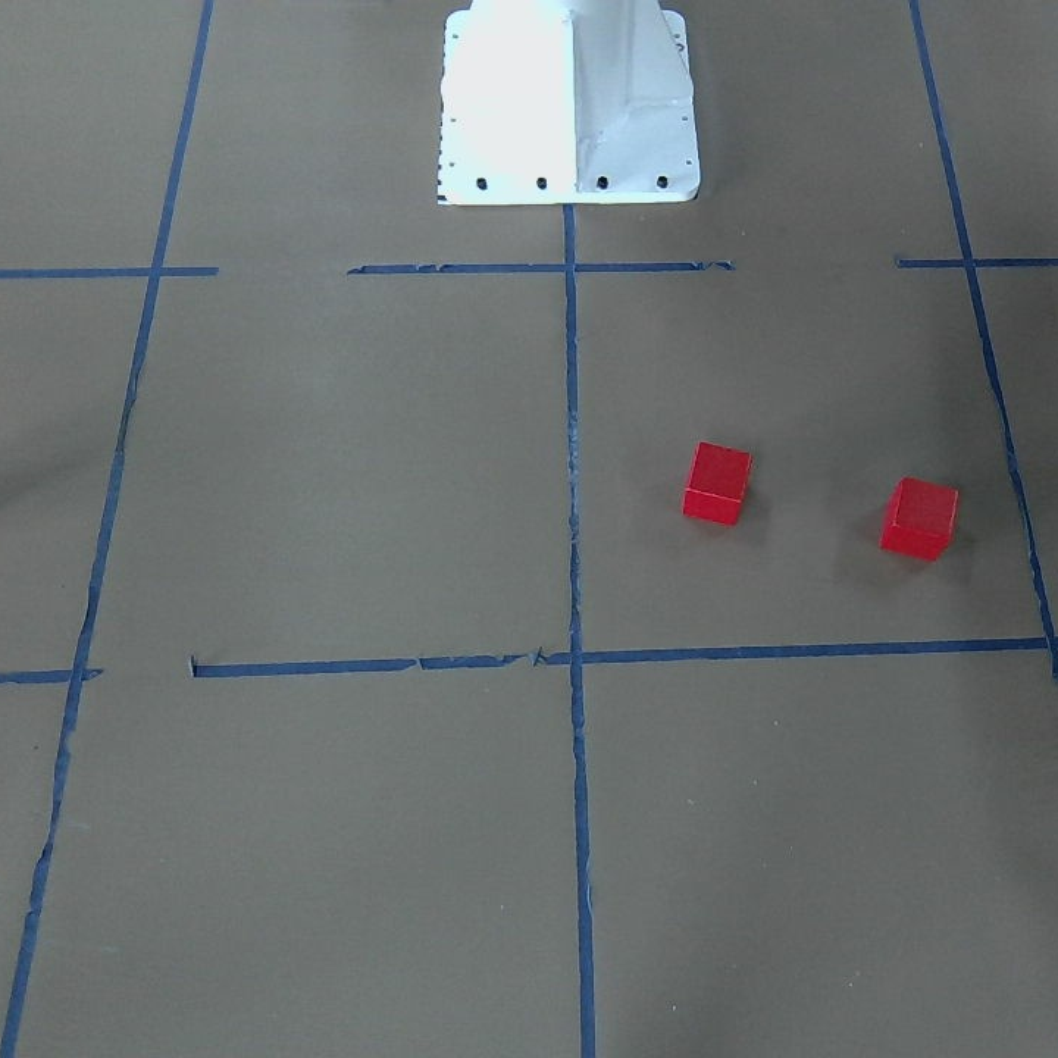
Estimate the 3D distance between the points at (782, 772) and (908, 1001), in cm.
18.6
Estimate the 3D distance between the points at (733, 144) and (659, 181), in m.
0.11
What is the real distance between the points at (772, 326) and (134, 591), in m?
0.61
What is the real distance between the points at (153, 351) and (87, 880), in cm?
46.3
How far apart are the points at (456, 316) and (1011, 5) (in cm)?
76.5
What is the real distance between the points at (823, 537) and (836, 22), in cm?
64.2
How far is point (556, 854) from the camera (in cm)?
77.1
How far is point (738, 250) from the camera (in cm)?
101.8
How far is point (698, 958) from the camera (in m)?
0.75
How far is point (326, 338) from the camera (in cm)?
95.5
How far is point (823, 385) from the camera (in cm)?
95.7
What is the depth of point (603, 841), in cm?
77.8
